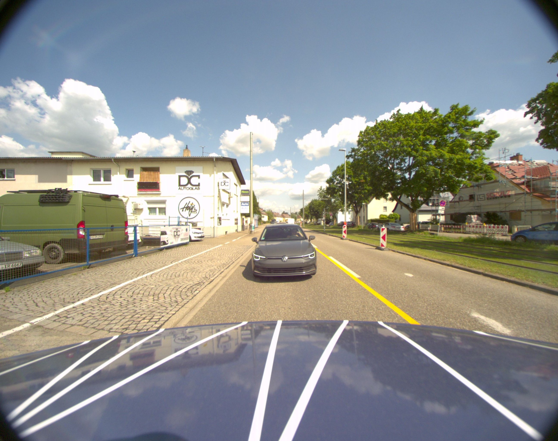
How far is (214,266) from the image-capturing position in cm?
725

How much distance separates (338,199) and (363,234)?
102 feet

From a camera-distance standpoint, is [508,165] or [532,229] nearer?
[532,229]

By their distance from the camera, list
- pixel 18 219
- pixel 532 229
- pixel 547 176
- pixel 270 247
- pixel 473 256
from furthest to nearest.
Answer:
pixel 547 176 > pixel 532 229 > pixel 473 256 > pixel 18 219 > pixel 270 247

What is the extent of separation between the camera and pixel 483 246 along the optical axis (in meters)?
12.4

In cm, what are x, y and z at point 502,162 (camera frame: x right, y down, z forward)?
(3165, -848, 2784)

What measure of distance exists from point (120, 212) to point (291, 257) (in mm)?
7977

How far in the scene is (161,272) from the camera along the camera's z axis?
632 centimetres

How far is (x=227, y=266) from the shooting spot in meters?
7.36

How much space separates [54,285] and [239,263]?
16.5 ft

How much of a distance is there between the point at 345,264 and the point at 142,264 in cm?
749

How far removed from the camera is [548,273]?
6213 millimetres

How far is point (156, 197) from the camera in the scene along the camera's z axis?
17887 millimetres

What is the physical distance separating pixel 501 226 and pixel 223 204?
29.0m

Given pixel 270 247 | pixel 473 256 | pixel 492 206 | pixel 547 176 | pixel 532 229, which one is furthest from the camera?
pixel 492 206

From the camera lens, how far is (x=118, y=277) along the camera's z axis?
570cm

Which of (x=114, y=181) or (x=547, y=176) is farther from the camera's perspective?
(x=547, y=176)

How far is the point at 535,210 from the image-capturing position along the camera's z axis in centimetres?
2176

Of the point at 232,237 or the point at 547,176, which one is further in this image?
the point at 547,176

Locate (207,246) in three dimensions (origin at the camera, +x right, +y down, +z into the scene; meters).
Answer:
(-4.79, 1.53, 12.88)

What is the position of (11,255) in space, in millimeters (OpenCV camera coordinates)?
(-5866, 711, 4285)

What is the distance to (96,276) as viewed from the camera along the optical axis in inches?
229

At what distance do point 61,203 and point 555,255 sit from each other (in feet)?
67.7
